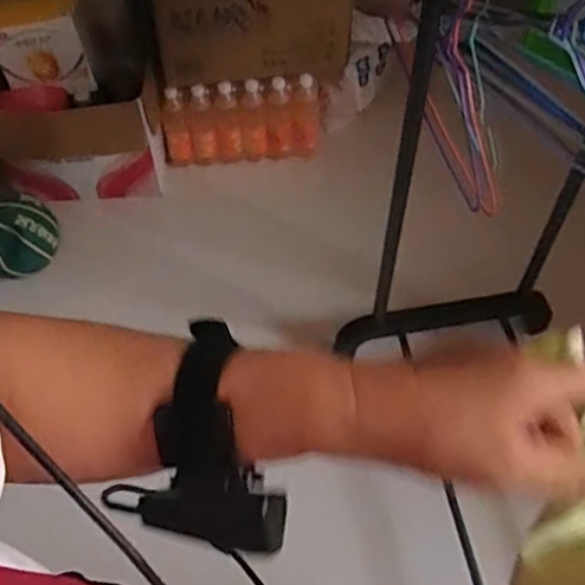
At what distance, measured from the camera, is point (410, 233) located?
4.006 ft

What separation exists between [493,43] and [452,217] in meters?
0.31

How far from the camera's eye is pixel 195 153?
1829 mm

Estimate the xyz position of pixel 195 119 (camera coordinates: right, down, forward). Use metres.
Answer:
(-0.248, -0.441, 1.757)

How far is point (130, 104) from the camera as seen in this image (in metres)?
1.55

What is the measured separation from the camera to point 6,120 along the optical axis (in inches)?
61.03

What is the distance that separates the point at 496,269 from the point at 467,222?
0.12 metres

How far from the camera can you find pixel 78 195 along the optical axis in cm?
177.3

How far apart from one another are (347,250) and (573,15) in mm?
1047

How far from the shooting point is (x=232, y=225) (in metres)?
1.89

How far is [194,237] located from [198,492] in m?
1.58

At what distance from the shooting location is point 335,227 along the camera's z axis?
6.153 feet

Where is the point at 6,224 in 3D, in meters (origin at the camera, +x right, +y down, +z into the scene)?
(-0.635, -0.151, 1.504)

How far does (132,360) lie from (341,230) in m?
1.58

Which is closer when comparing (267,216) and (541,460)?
(541,460)

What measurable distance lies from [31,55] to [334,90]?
2.544 feet

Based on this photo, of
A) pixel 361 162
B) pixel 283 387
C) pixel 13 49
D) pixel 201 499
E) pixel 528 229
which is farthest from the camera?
pixel 361 162

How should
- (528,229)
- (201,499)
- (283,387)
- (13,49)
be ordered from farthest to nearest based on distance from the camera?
(13,49) → (528,229) → (201,499) → (283,387)

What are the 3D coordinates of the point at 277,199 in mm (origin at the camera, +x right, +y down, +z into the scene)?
(-43, -250, 1878)

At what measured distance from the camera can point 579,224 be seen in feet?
5.47

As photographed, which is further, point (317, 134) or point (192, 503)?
point (317, 134)

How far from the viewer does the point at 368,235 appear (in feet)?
6.13

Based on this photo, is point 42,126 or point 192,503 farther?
point 42,126
